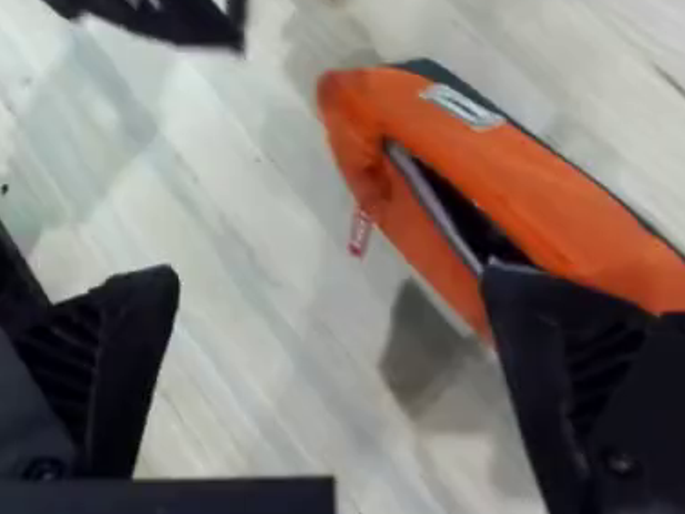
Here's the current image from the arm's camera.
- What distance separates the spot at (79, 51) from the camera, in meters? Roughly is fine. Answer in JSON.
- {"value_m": 0.47}
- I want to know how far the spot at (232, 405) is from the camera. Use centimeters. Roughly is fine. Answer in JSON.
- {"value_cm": 42}
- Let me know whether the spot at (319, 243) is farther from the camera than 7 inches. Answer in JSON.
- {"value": true}
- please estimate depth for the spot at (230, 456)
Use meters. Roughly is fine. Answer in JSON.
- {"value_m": 0.42}
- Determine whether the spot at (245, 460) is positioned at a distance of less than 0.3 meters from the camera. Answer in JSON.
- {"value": false}
